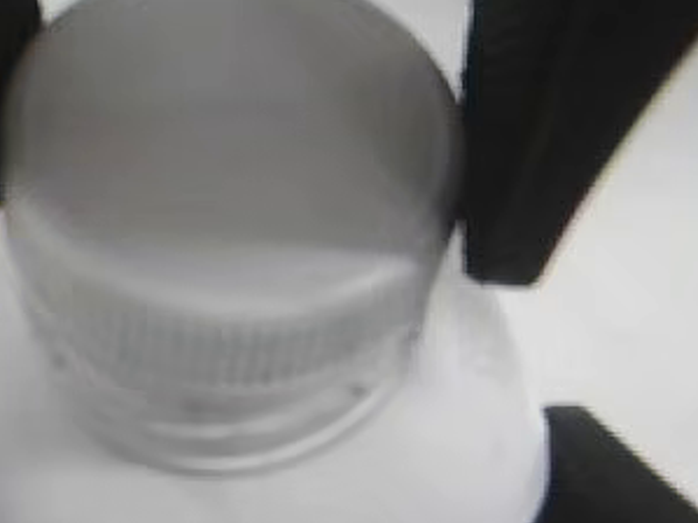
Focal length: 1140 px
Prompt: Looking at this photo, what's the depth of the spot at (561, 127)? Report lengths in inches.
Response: 2.9 in from the camera.

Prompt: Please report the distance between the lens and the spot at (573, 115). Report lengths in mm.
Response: About 72 mm.

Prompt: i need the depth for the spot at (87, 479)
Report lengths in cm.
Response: Somewhere near 9.8 cm.

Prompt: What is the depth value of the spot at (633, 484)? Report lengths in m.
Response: Maybe 0.104 m.

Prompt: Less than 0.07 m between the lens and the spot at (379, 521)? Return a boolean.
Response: false

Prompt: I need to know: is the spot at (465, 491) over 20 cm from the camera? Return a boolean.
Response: false

